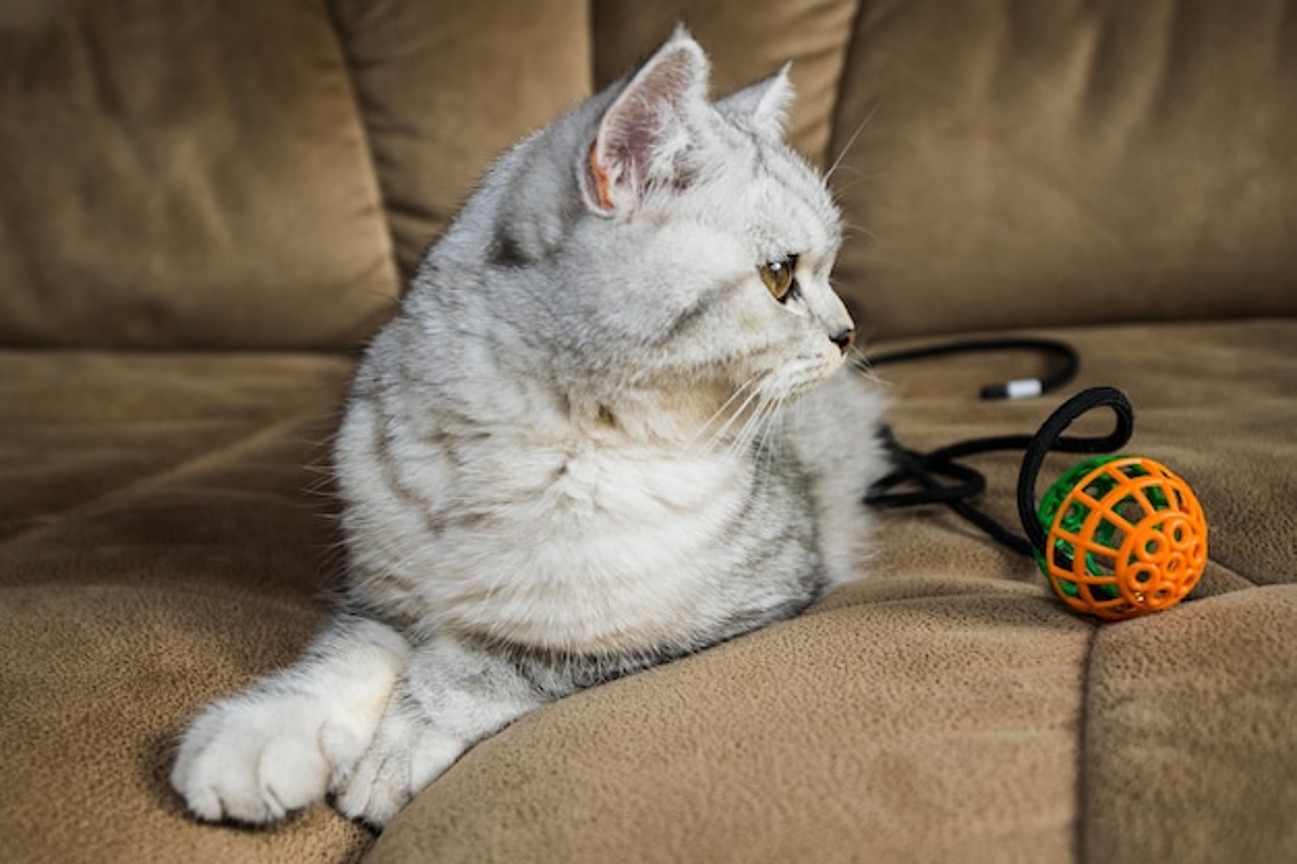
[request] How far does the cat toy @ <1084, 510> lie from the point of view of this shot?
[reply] The depth is 51 cm.
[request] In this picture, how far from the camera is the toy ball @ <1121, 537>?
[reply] Roughly 50 cm.
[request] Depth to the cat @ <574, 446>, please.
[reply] 53 cm or so.
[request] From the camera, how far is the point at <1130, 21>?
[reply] That's 80 cm.
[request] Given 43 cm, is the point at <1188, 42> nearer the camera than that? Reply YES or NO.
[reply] NO
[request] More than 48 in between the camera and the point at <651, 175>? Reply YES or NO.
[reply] NO
